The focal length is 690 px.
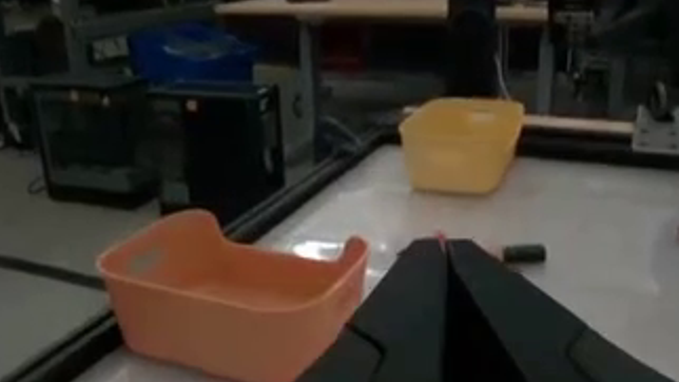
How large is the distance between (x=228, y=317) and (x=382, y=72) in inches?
133.22

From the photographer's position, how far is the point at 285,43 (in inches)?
161.91

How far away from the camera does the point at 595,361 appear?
0.216 feet

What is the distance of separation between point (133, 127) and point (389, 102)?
4.895ft

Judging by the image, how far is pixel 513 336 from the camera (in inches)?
2.83

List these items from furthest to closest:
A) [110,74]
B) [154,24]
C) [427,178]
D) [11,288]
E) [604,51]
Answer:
[154,24], [110,74], [11,288], [427,178], [604,51]

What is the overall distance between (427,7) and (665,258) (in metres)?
2.63

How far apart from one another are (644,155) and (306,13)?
2.60m

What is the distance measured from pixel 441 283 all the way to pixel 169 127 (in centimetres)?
277.8

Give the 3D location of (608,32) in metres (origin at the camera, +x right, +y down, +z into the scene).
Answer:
(0.212, -0.124, 0.521)

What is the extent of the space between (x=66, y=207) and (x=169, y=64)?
1.00 metres

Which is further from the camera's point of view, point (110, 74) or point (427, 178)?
point (110, 74)

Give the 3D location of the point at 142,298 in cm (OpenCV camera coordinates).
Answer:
(-11.0, 6.0, 39.5)

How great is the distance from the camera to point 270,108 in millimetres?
2660

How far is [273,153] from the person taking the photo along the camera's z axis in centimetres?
268.6

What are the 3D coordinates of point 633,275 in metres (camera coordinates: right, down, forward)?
(0.215, 0.061, 0.489)

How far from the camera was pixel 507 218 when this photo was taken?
594mm

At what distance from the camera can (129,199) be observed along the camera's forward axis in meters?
2.96

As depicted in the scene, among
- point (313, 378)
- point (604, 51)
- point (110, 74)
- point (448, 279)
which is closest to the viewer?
point (313, 378)

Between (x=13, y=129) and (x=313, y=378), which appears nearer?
(x=313, y=378)

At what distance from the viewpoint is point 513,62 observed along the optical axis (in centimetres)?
358.5

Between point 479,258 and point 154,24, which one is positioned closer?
point 479,258

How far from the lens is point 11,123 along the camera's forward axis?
3729 millimetres
